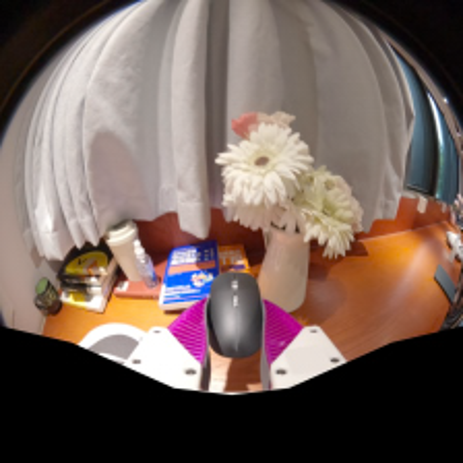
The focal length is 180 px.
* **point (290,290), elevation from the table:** 3 inches
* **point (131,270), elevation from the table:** 3 inches
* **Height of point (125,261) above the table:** 4 inches
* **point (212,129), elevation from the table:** 15 inches
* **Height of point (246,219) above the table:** 10 inches
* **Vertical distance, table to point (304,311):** 0 inches
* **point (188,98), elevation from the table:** 17 inches
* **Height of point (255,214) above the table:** 10 inches
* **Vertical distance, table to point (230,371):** 0 inches
